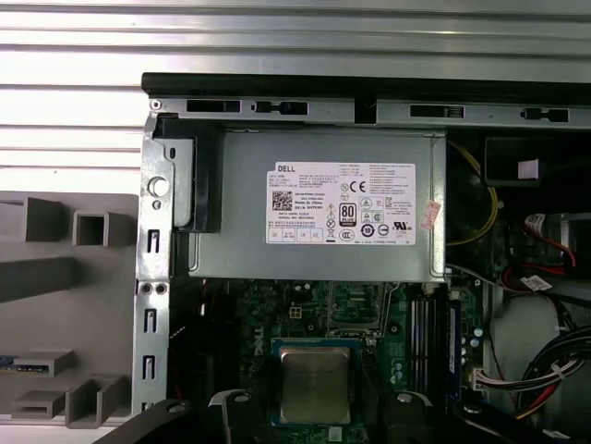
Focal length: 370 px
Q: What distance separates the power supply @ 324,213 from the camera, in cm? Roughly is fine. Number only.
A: 19
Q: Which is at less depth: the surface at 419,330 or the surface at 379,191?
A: surface at 379,191
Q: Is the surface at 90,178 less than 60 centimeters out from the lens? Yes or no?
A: Yes.
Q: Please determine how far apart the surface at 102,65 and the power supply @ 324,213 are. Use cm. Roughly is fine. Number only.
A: 30
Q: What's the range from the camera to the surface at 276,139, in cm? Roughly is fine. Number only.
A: 19
